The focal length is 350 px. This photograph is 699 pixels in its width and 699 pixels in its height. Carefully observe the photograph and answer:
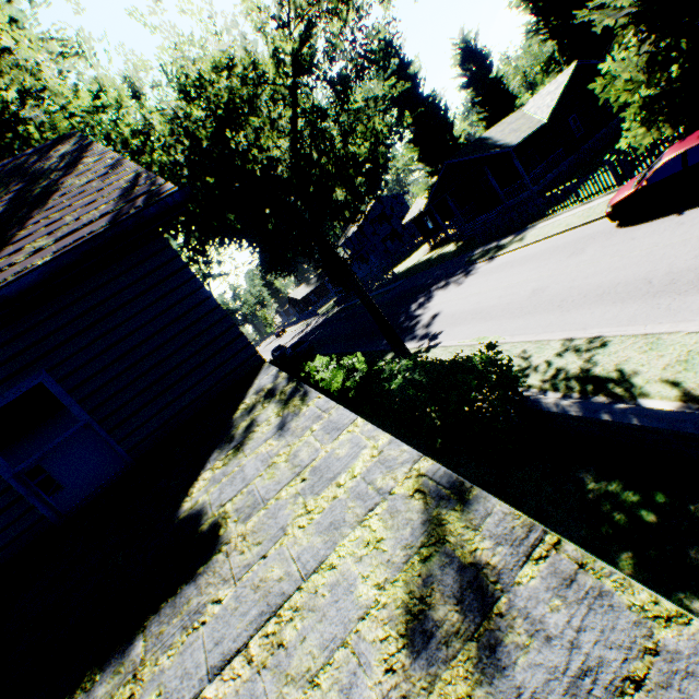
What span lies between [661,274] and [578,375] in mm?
4118

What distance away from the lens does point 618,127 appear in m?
30.1

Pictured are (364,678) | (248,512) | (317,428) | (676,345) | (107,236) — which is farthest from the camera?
(676,345)

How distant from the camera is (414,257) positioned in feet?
156

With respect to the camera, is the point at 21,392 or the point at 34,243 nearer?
the point at 21,392

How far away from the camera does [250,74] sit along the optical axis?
39.3 ft

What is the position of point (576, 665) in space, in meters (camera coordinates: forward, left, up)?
(1.05, -0.68, -0.95)

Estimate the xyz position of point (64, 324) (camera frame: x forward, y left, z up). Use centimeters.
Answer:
(424, 345, 30)

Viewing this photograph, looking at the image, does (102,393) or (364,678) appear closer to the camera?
(364,678)

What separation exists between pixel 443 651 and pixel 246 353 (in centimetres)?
429

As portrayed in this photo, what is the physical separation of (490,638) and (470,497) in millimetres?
557

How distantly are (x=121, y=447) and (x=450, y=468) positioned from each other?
6.30m

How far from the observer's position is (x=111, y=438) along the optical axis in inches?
172

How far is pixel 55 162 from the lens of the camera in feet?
23.1

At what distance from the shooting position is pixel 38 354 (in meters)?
4.14

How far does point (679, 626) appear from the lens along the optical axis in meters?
1.01

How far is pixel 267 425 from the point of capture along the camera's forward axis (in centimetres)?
343

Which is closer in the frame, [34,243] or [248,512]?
[248,512]

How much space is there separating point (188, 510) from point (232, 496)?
491 millimetres

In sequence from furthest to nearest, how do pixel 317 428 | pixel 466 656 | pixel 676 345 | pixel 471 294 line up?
pixel 471 294, pixel 676 345, pixel 317 428, pixel 466 656

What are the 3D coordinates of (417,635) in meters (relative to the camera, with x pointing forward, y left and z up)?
(1.33, -0.26, -1.09)

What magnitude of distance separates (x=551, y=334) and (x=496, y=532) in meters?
9.82

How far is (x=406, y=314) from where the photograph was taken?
2259cm
